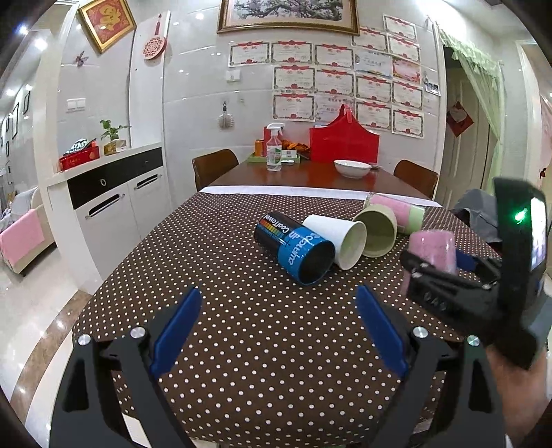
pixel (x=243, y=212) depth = 49 centimetres
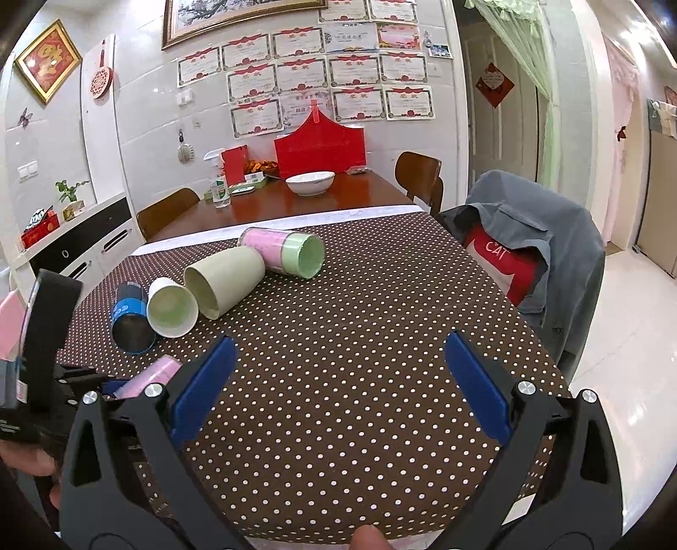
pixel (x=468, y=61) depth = 163 centimetres
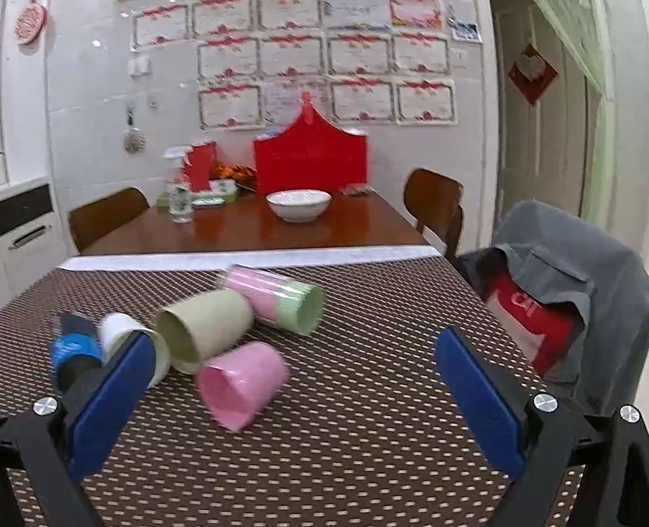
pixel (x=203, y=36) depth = 117 centimetres
